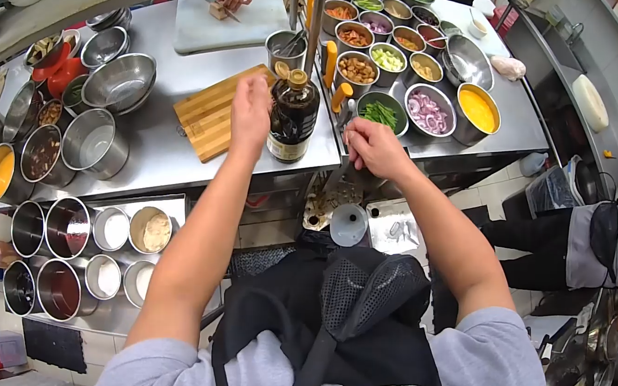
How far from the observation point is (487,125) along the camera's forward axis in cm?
76.2

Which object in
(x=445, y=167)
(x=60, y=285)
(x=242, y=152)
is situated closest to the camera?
(x=242, y=152)

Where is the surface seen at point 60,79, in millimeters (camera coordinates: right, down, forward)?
(-796, -375, 610)

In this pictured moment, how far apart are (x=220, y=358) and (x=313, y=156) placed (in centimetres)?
60.5

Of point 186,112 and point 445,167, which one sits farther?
point 445,167

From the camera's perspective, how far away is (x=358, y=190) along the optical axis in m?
1.259

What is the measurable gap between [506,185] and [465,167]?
655 millimetres

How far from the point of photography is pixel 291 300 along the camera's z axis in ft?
1.155

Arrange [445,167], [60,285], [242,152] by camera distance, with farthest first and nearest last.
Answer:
[445,167] > [60,285] > [242,152]

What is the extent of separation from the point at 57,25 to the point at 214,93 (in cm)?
52.2

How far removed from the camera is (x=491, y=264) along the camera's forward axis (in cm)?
34.8

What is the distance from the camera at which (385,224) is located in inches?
48.69

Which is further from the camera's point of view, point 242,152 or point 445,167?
point 445,167

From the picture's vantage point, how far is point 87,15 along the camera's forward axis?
51.0cm

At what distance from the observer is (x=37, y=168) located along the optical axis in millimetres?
524

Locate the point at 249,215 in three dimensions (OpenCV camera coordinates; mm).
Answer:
(-322, 125, 1521)

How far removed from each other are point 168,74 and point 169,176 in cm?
39.0

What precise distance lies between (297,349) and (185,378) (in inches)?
4.00

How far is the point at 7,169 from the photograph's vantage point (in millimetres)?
528

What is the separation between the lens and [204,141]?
2.212 feet

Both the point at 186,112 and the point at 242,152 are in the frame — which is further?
the point at 186,112

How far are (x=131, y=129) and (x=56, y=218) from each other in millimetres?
370

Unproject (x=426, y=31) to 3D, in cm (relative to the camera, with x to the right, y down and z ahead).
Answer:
(47.1, -59.5, 88.8)
